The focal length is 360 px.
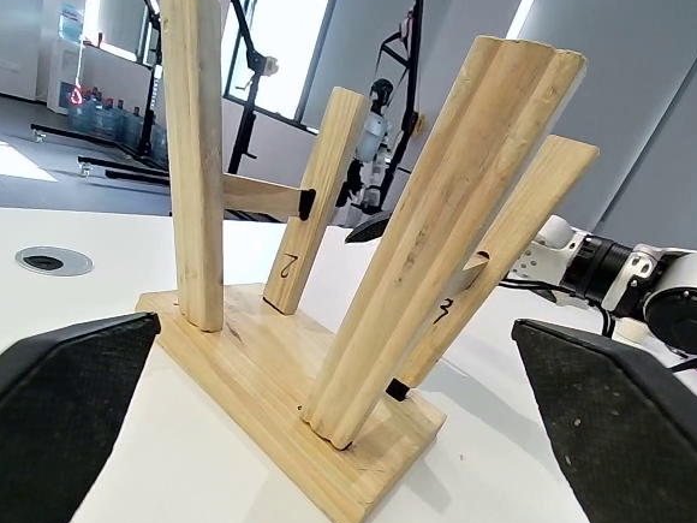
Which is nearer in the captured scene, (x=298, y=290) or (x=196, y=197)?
(x=196, y=197)

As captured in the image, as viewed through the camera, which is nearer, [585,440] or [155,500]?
[585,440]

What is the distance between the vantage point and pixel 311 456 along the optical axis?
0.677ft

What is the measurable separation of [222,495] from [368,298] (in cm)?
13.2

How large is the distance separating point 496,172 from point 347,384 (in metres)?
0.139

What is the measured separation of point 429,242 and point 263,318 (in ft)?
0.687

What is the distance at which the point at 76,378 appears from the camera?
0.068m

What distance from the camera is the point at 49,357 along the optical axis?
6.3 cm

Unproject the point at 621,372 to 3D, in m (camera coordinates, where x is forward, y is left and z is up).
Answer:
(0.064, -0.049, -0.020)

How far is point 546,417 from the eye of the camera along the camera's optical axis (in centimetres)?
8.0

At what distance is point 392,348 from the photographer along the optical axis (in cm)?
20.2

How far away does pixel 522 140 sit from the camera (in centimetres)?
16.7

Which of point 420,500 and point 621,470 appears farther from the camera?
point 420,500

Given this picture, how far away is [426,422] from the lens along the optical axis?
0.965ft

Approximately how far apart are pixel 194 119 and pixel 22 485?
0.216 m

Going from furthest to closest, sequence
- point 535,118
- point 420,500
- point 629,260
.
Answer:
point 629,260
point 420,500
point 535,118

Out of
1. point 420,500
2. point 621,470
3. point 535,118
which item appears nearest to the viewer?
point 621,470

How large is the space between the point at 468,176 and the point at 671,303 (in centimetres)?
24.8

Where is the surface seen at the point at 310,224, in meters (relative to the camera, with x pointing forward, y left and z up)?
(0.333, 0.034, 0.033)

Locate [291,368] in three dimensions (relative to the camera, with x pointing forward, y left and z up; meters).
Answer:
(0.283, 0.046, -0.086)

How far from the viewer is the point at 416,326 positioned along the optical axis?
0.195m

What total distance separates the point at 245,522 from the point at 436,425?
17.8cm

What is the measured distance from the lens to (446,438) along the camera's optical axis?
11.84 inches
